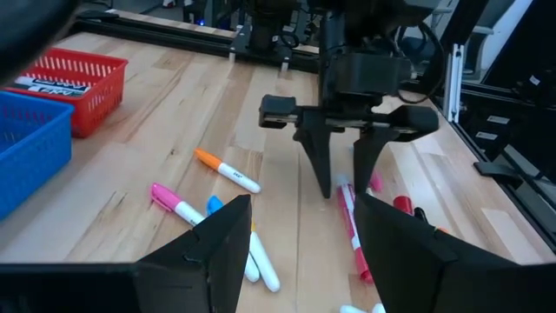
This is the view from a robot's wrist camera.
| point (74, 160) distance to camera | 0.284 metres |
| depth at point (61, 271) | 0.035 metres |
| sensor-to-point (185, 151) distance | 0.323 metres |
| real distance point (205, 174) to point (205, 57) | 0.340 metres |
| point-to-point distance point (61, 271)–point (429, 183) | 0.383 metres |
